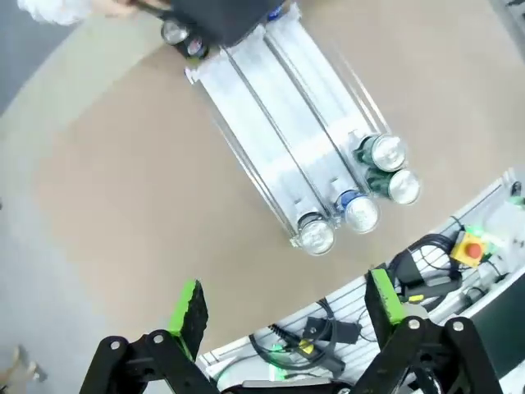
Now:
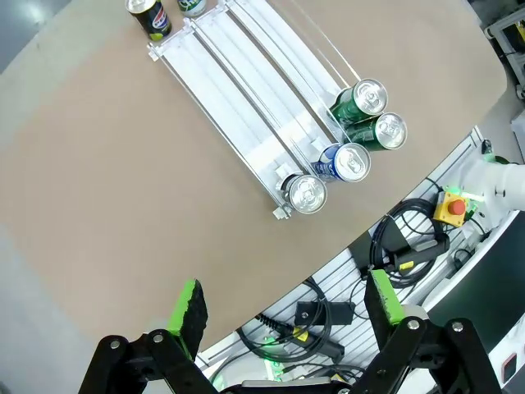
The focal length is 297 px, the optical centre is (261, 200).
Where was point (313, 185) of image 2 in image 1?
[323, 230]
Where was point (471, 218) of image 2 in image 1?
[488, 260]
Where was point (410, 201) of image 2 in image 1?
[430, 236]
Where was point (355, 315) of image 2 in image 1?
[360, 336]
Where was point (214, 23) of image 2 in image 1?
[250, 49]
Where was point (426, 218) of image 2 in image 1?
[443, 254]
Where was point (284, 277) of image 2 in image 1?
[293, 299]
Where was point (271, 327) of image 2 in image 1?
[280, 335]
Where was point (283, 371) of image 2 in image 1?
[285, 377]
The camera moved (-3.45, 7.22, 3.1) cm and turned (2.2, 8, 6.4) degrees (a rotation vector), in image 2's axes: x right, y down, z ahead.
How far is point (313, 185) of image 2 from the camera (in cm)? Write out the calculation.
Same point in image 1: (323, 230)
Lens distortion: small
Without the rotation = (323, 230) rotated by (-2.2, -8, -6.4) degrees = (284, 236)
Disparity in y = 236 - 185 = 51 px
Pixels from centre = 236 - 200 = 36 px
Depth = (focal length * move down - pixels from centre * move ahead) / disparity = (297 * 7.22 - 36 * 3.1) / 51 = (2144.34 - 111.6) / 51 = 2032.74 / 51 = 39.9 cm
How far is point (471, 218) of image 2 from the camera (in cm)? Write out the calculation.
Same point in image 1: (488, 260)
Lens distortion: too large to triangulate
Depth by eye ≈ 64.8 cm
